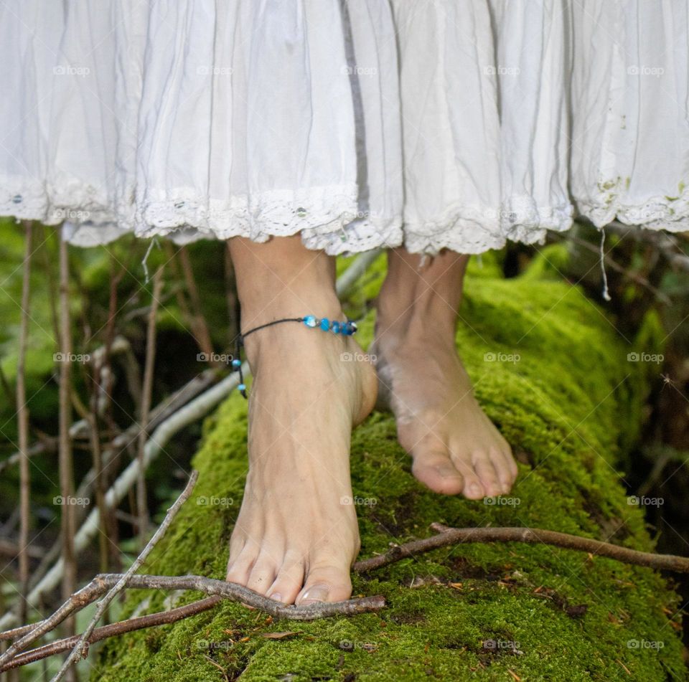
Q: does the beaded anklet @ (308, 322) exceed 400 millimetres in distance from the camera
A: Yep.
Q: Estimate the camera's range to the spot at pixel (679, 63). Measure in millimetres. Roughly is fine.
A: 678 millimetres.
Q: Taking depth into account, what's the distance between the spot at pixel (328, 135) and the beaded anklet @ (308, 322) (millimetres)? Roughly is fine.
A: 134 millimetres.
Q: Please tell me the depth of the spot at pixel (316, 38) as seen from the camera. Measure in millimetres. Roughly is fine.
A: 629 millimetres.
Q: Say whether the spot at pixel (13, 208) is located less than 1500 millimetres from the camera that shot this.
A: Yep.
